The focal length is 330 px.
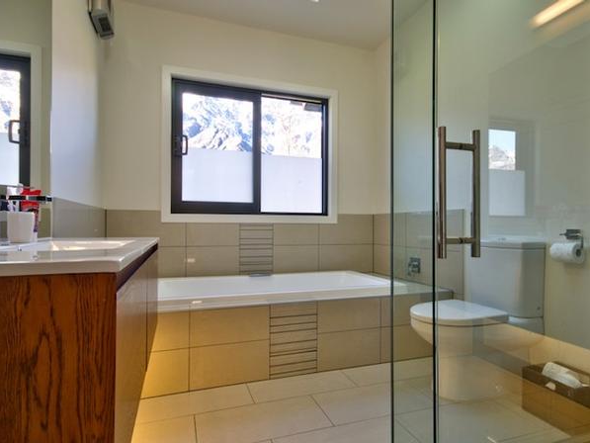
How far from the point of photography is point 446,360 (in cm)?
173

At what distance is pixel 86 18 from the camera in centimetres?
203

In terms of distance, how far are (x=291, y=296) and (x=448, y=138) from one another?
138 centimetres

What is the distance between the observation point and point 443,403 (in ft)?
5.22

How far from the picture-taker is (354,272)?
300 cm

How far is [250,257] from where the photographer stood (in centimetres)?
281

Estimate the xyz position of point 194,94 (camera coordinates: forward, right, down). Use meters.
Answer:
(2.77, -0.84, -1.05)

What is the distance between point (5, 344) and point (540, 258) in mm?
2092

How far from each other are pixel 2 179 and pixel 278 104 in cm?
222

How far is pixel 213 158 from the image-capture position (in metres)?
2.84

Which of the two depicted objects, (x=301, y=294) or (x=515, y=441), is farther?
(x=301, y=294)

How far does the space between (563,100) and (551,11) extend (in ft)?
1.48

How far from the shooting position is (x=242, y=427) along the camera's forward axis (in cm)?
153

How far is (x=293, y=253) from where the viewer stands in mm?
2947

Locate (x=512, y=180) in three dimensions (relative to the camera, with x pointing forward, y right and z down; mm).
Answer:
(1840, 1197, -225)

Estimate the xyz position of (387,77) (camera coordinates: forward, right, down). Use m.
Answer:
(3.07, 0.86, -1.32)

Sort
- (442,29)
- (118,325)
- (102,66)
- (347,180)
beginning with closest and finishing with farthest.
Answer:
(118,325)
(442,29)
(102,66)
(347,180)

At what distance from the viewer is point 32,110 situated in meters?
1.42

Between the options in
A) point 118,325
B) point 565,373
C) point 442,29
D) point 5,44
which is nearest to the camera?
point 118,325

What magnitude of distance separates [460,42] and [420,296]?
1.65 m

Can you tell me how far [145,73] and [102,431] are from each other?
2.63m

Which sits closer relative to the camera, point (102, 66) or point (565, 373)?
point (565, 373)

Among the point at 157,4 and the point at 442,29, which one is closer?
the point at 442,29
